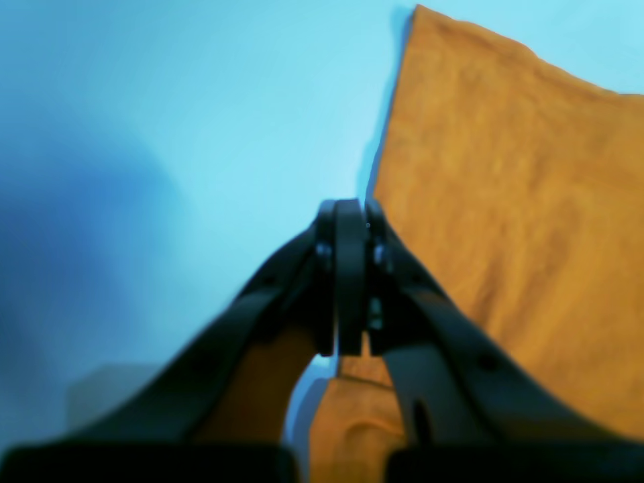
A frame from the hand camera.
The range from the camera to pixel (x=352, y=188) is 221 mm.
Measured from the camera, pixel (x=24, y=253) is 218 mm away.
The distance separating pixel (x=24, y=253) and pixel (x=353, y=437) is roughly 213 mm.
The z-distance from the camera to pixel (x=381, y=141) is 223 mm.
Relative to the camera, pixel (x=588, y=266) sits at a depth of 209 mm.
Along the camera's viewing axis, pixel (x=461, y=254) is 214 mm out.
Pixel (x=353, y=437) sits 200 mm from the camera.
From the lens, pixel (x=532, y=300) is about 209 mm away.
